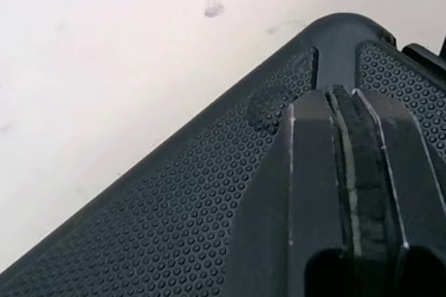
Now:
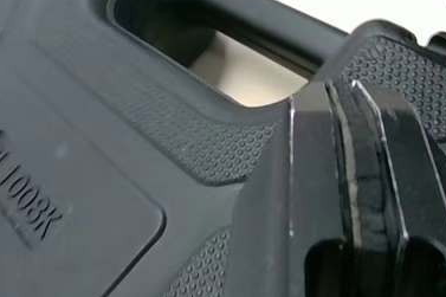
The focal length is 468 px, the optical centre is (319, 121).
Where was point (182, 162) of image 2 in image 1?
moved
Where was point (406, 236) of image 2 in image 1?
on the gripper
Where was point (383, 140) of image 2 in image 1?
on the gripper
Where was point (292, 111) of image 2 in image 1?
on the gripper
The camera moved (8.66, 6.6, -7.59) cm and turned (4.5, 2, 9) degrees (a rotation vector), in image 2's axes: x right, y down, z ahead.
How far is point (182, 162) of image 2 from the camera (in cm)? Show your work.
In image 1: it moved, so can't triangulate
Depth: about 11.8 cm
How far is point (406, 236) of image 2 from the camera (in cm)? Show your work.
In image 1: it moves with the camera, so can't triangulate
Depth: about 5.6 cm
